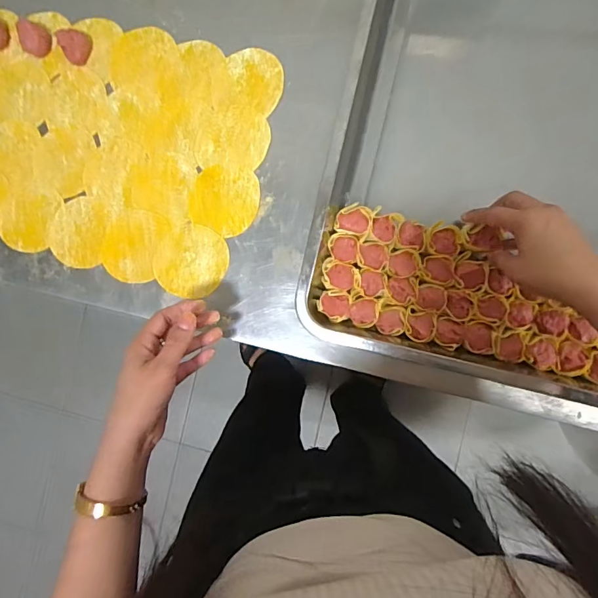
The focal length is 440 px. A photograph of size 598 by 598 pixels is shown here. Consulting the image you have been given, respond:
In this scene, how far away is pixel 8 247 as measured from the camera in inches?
20.51

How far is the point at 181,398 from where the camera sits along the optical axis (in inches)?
51.26

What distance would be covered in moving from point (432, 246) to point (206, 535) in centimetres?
39.9

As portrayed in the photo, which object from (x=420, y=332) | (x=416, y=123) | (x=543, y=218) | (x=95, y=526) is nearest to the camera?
(x=95, y=526)

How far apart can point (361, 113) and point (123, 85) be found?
27.8 cm

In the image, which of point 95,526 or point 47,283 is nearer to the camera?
point 95,526

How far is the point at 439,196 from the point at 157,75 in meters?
0.350

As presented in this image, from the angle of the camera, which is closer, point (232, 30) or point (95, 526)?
point (95, 526)

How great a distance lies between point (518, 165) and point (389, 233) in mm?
176

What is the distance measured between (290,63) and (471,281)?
0.309m

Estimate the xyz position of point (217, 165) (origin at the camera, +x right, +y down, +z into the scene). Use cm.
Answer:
(-9.2, -15.1, 49.4)

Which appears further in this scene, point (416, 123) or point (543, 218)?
point (416, 123)

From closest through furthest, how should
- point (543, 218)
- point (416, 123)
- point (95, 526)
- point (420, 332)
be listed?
1. point (95, 526)
2. point (543, 218)
3. point (420, 332)
4. point (416, 123)

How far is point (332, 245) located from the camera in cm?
45.0

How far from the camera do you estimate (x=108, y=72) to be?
0.506 meters

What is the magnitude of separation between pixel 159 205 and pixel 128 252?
2.56 inches

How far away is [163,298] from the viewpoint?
49.7 cm

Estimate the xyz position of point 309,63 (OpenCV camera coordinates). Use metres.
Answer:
(0.012, -0.260, 0.482)

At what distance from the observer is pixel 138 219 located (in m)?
0.504

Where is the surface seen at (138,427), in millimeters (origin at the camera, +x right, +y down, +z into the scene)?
(-130, 103, 352)

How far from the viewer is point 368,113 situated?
0.465 m

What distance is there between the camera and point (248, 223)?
0.488m

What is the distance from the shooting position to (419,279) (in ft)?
1.440
